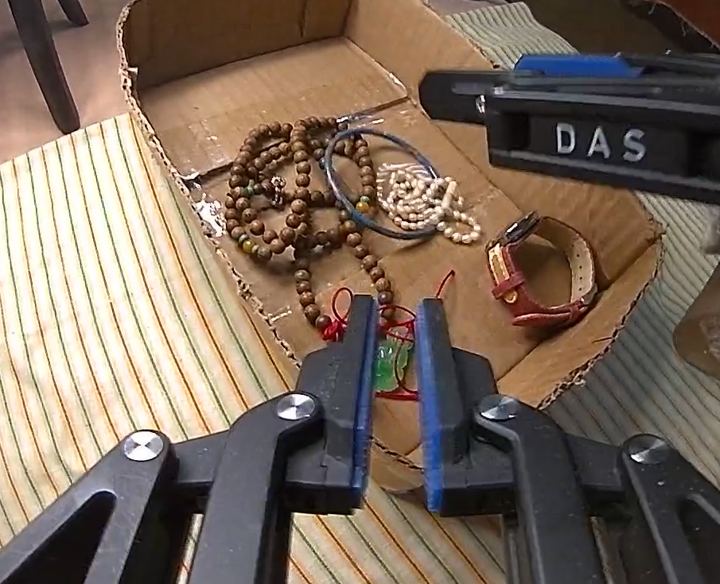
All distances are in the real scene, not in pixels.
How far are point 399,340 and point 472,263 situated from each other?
61 mm

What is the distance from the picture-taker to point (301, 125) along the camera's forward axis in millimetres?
233

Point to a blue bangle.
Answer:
(349, 164)

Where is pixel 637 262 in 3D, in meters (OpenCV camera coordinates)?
(0.133, -0.009, 0.210)

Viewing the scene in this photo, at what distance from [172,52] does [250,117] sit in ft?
0.206

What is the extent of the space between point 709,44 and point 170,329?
5.395ft

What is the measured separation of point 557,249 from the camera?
25.1 cm

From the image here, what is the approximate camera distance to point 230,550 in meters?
0.057

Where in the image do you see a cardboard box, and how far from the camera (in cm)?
(234, 29), 25.4 cm

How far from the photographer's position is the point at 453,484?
74 millimetres

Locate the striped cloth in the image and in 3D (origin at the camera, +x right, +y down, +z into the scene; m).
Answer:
[19,291], at (-0.158, 0.009, 0.189)

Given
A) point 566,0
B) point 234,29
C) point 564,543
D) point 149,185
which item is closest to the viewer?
point 564,543

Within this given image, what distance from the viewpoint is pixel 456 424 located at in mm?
82

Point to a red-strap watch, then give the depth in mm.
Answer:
(544, 275), 243 mm

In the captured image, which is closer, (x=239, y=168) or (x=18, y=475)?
(x=18, y=475)

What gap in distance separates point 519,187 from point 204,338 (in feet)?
0.595

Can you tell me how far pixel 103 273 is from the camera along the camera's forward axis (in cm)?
20.4

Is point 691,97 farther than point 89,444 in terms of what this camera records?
No

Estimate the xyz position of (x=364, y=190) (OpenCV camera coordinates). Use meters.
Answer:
(0.002, -0.050, 0.239)

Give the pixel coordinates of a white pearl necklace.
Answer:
(433, 203)

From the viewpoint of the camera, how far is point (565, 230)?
234mm

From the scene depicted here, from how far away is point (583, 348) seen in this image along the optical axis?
17.4cm
